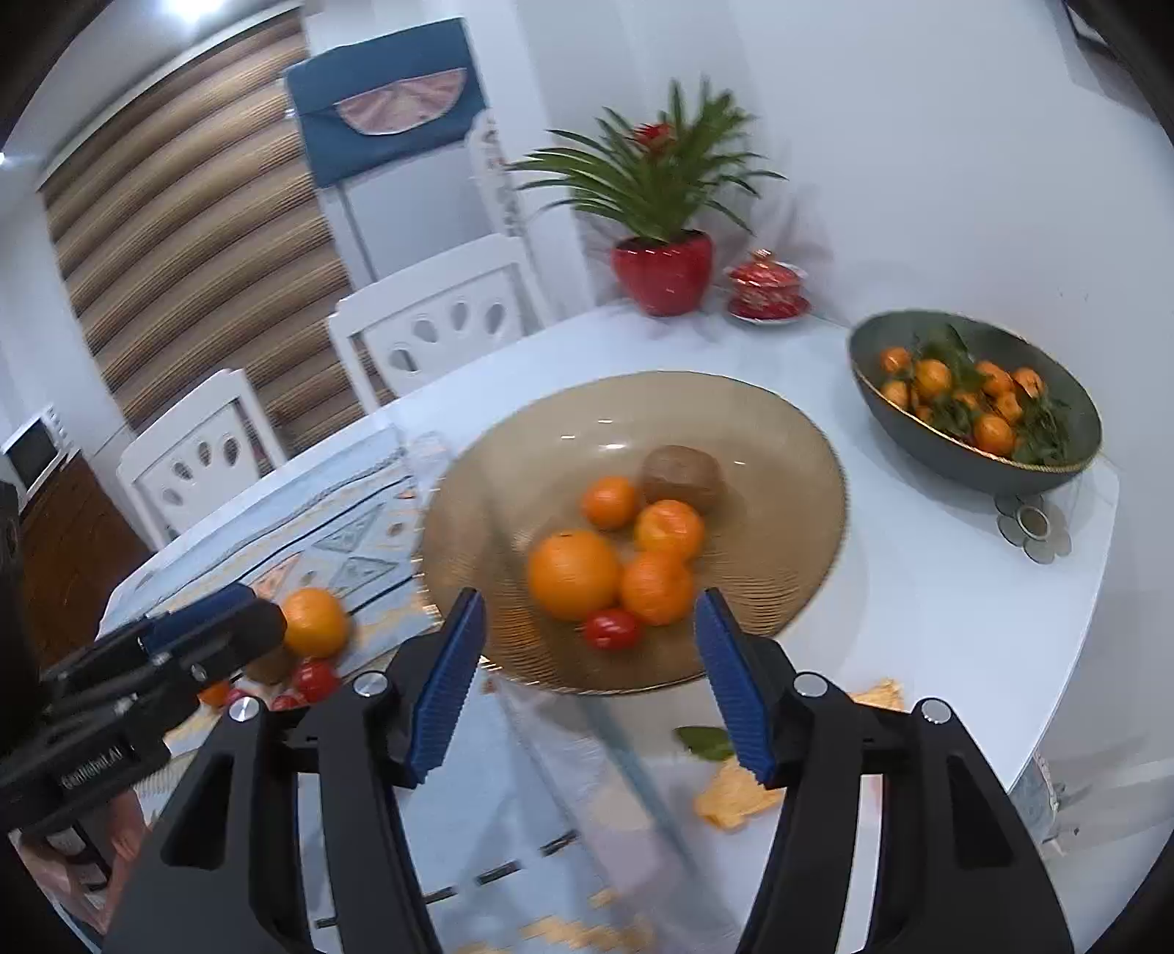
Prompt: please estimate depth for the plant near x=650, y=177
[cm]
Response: roughly 48.1cm

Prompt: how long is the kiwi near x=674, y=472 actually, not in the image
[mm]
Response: roughly 60mm

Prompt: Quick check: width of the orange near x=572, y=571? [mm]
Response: roughly 56mm

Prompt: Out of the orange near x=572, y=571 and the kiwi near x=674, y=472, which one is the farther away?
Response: the kiwi

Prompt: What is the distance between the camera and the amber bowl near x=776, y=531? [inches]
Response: roughly 10.9in

